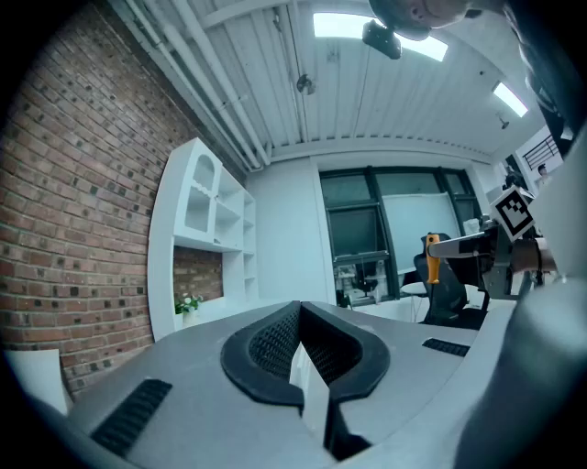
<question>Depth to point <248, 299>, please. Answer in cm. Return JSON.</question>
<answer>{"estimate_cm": 134.4}</answer>
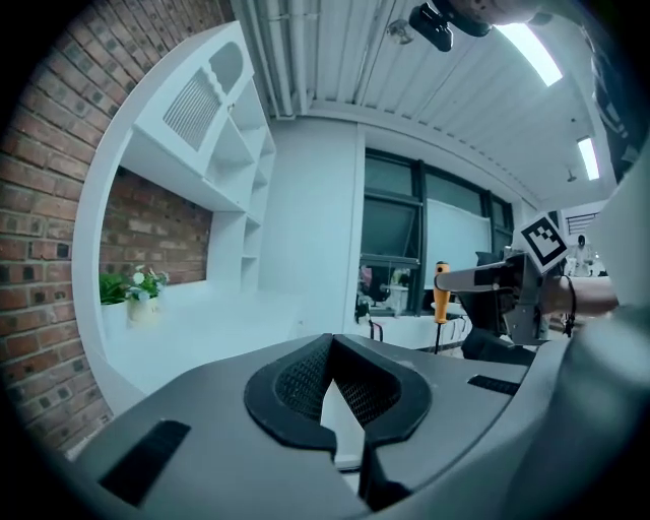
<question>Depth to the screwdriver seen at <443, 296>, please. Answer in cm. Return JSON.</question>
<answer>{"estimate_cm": 19.3}</answer>
